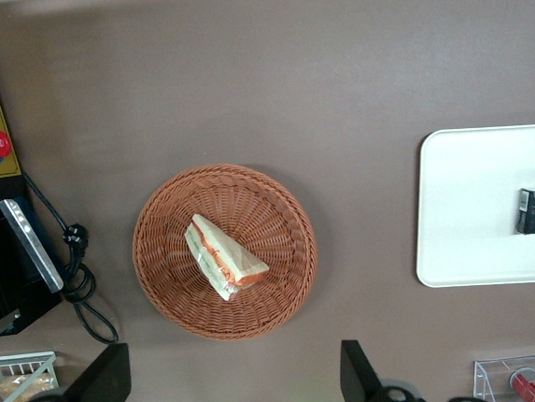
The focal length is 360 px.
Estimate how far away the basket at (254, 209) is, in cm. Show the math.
Physical size: about 29.0 cm
Edges: (149, 201), (302, 303)
Apparent size = sqrt((302 - 149)^2 + (303 - 201)^2) = 184 px
Depth = focal length * physical size / apparent size = 360 * 29.0 / 184 = 56.7 cm
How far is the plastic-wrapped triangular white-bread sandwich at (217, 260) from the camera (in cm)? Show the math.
Physical size: about 7.1 cm
Edges: (205, 276), (233, 240)
Apparent size = sqrt((233 - 205)^2 + (276 - 240)^2) = 46 px
Depth = focal length * physical size / apparent size = 360 * 7.1 / 46 = 55.6 cm
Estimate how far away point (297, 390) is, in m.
0.700
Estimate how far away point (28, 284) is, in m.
0.570
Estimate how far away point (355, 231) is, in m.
0.617
